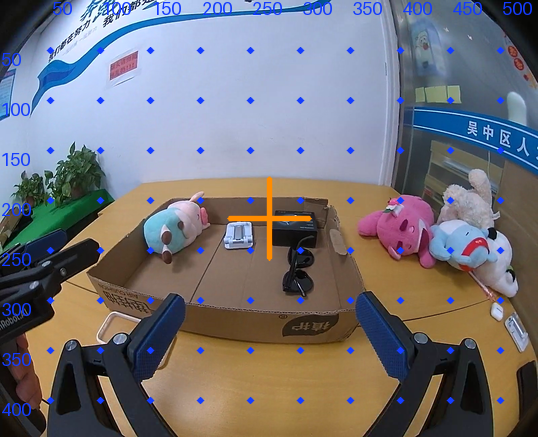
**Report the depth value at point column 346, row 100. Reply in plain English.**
In camera coordinates, point column 346, row 100 has a depth of 0.741 m.

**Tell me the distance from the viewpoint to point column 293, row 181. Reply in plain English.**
The distance from the camera to point column 293, row 181 is 0.910 m.

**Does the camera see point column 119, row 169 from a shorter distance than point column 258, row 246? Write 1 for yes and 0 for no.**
0

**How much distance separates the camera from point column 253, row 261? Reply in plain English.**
Relative to the camera, point column 253, row 261 sits at a depth of 0.421 m.

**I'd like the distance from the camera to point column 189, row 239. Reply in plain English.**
The distance from the camera to point column 189, row 239 is 0.446 m.

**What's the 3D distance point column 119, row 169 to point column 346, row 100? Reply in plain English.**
Point column 119, row 169 and point column 346, row 100 sit about 1.290 m from each other.

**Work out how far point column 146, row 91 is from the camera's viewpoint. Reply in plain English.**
From the viewpoint of this photo, point column 146, row 91 is 0.734 m away.

